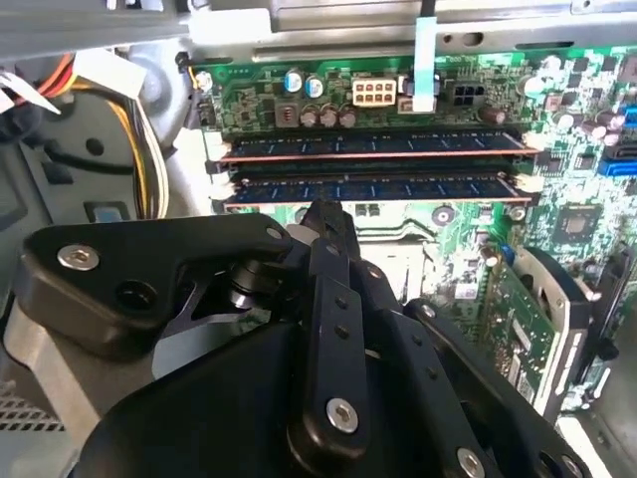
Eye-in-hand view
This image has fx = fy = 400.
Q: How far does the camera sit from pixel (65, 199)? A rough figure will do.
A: 23 cm
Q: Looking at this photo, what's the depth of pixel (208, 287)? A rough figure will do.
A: 10 cm
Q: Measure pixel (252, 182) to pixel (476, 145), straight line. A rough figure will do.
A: 11 cm
